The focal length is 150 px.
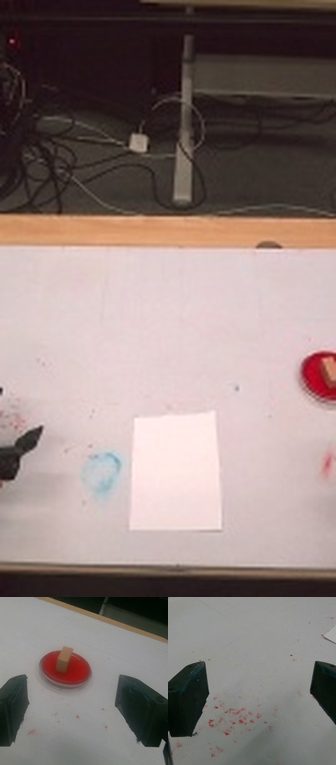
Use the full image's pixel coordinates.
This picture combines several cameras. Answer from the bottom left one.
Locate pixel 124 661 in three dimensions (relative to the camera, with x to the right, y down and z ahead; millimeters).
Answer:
(77, -39, 313)

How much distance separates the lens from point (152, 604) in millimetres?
1414

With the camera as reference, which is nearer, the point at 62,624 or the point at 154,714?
the point at 154,714

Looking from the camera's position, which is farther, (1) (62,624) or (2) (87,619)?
(2) (87,619)

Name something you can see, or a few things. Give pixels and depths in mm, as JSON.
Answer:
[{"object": "upright tan block", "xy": [64, 659], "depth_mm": 201}]

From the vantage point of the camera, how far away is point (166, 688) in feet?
0.940

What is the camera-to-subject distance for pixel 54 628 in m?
0.337

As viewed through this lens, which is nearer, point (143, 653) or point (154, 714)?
point (154, 714)

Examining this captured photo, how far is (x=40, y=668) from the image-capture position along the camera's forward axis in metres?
0.216

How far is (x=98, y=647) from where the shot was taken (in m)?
0.324

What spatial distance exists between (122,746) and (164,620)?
1.561 meters

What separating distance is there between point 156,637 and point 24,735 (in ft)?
1.546

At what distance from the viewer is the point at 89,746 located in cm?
16.9

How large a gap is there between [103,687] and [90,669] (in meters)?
0.035

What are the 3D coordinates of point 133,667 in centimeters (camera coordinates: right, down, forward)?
(9.1, -2.4, 30.4)

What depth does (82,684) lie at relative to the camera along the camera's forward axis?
0.220 metres

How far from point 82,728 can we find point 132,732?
0.063 metres

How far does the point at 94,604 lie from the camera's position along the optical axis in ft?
5.106
